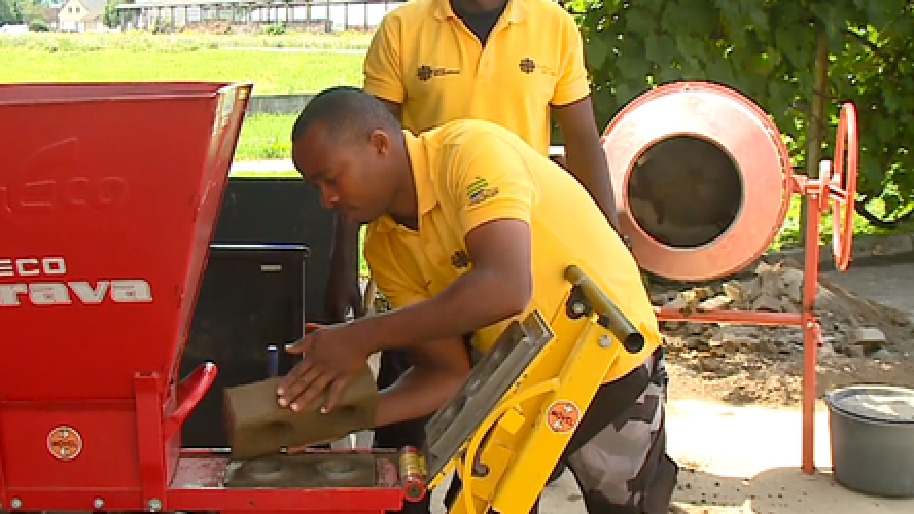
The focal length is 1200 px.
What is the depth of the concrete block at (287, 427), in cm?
227.9
